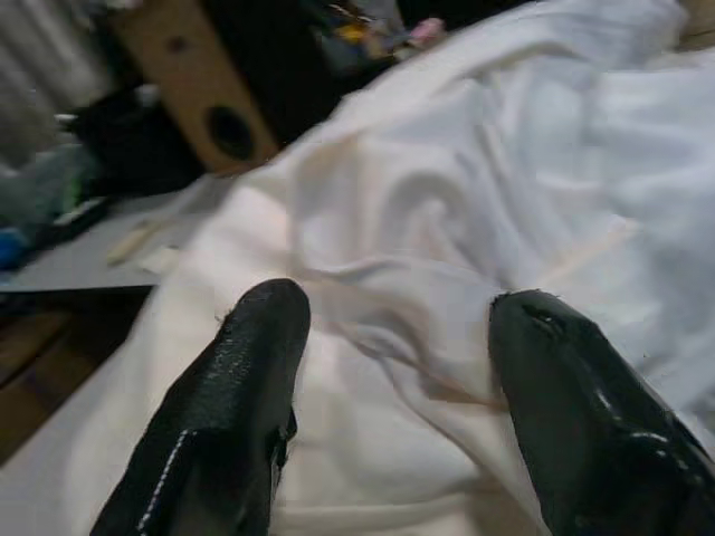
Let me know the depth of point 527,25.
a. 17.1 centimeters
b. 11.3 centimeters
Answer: a
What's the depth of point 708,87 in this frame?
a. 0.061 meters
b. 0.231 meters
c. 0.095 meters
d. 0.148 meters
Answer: d
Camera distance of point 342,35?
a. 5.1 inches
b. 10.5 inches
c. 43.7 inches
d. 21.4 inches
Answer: c
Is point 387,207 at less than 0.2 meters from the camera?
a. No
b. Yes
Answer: b
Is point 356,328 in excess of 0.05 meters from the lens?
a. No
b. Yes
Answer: b
